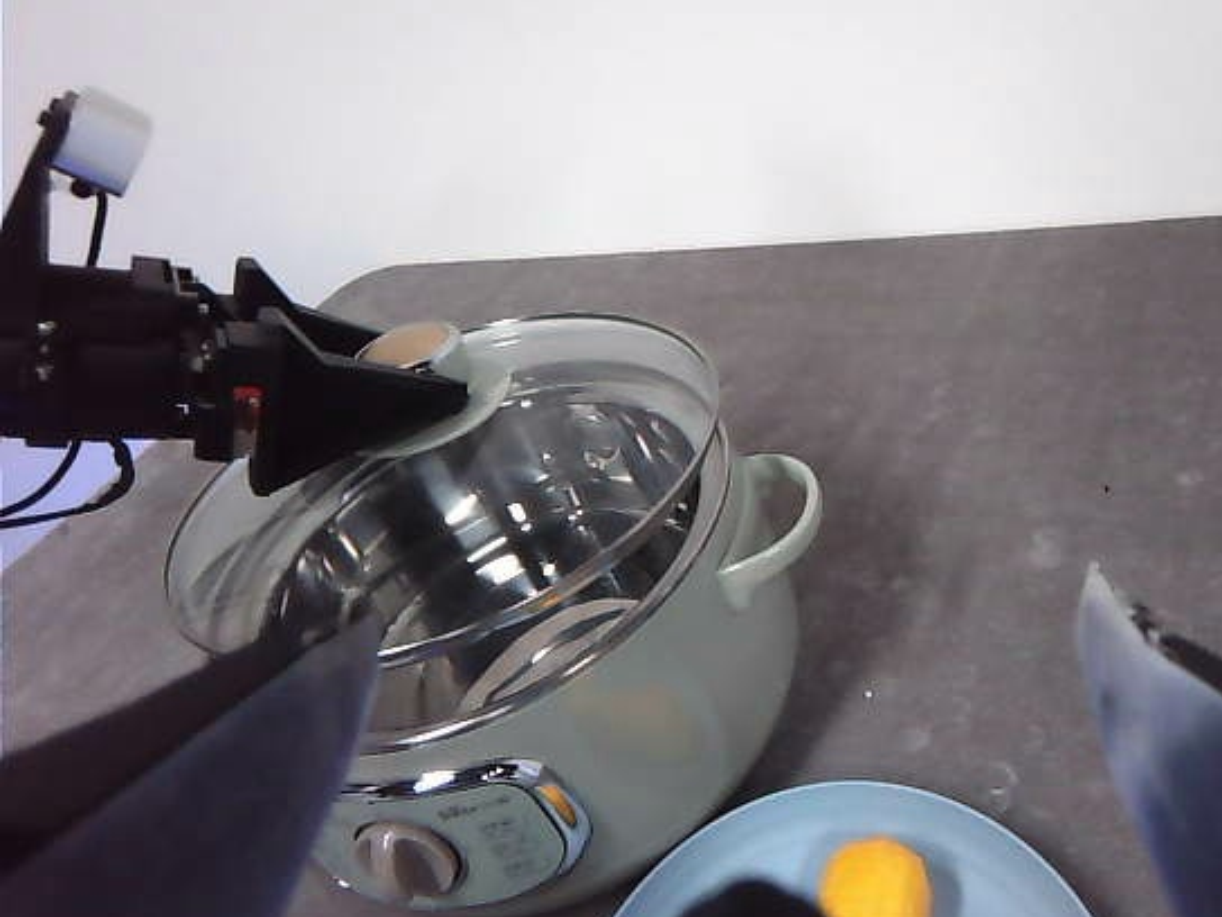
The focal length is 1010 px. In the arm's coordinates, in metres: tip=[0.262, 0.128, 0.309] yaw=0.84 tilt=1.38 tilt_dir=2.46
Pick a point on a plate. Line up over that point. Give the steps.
Plate: pixel (1005, 911)
Where the gripper would land: below the image
Gap right in the image: about 0.040 m
Gap up in the image: about 0.125 m
Image right, in the arm's axes = (cos(yaw), sin(yaw)) = (cos(0.84), sin(0.84)) = (0.667, 0.745)
Image up, in the arm's axes = (-sin(yaw), cos(yaw)) = (-0.745, 0.667)
Move = gap right * image right + gap up * image up = 0.040 * (0.667, 0.745) + 0.125 * (-0.745, 0.667) = (-0.066, 0.113) m
Target = tip + move = (0.262, 0.128) + (-0.066, 0.113) = (0.196, 0.241) m
Distance to move = sqrt((-0.066)^2 + 0.113^2) = 0.131 m
Lined up already (within 0.02 m)? 0.131 >= 0.02, so no
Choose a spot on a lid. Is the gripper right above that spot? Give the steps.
Lid: pixel (452, 533)
Where the gripper would land: below the image
Gap right in the image: about -0.193 m
Gap up in the image: about 0.308 m
Image right, in the arm's axes = (cos(yaw), sin(yaw)) = (cos(0.84), sin(0.84)) = (0.667, 0.745)
Image up, in the arm's axes = (-sin(yaw), cos(yaw)) = (-0.745, 0.667)
Move = gap right * image right + gap up * image up = -0.193 * (0.667, 0.745) + 0.308 * (-0.745, 0.667) = (-0.358, 0.062) m
Target = tip + move = (0.262, 0.128) + (-0.358, 0.062) = (-0.096, 0.190) m
Distance to move = sqrt((-0.358)^2 + 0.062^2) = 0.363 m
Lined up (within 0.02 m)? 0.363 >= 0.02, so no
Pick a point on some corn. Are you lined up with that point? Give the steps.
Corn: pixel (877, 897)
Where the gripper would land: below the image
Gap right in the image: about -0.005 m
Gap up in the image: about 0.116 m
Image right, in the arm's axes = (cos(yaw), sin(yaw)) = (cos(0.84), sin(0.84)) = (0.667, 0.745)
Image up, in the arm's axes = (-sin(yaw), cos(yaw)) = (-0.745, 0.667)
Move = gap right * image right + gap up * image up = -0.005 * (0.667, 0.745) + 0.116 * (-0.745, 0.667) = (-0.090, 0.074) m
Target = tip + move = (0.262, 0.128) + (-0.090, 0.074) = (0.172, 0.202) m
Distance to move = sqrt((-0.090)^2 + 0.074^2) = 0.117 m
Lined up (within 0.02 m)? 0.117 >= 0.02, so no
